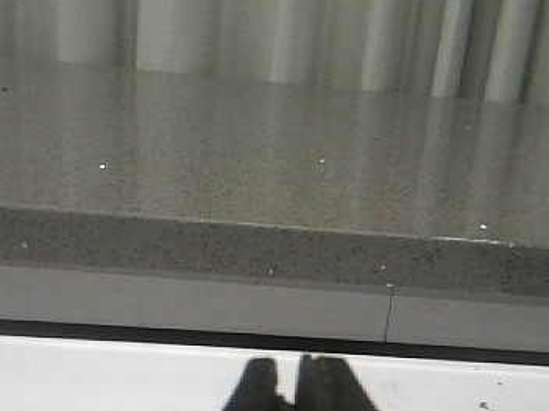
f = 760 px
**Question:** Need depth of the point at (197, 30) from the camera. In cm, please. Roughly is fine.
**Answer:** I'd estimate 109 cm.

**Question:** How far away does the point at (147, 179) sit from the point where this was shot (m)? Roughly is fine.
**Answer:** The point at (147, 179) sits about 0.60 m away.

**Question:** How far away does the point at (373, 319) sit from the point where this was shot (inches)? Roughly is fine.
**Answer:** 22 in, roughly.

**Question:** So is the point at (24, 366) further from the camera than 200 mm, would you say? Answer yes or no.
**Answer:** yes

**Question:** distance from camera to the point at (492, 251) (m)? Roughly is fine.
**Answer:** Approximately 0.53 m.

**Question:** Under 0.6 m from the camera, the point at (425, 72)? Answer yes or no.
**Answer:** no

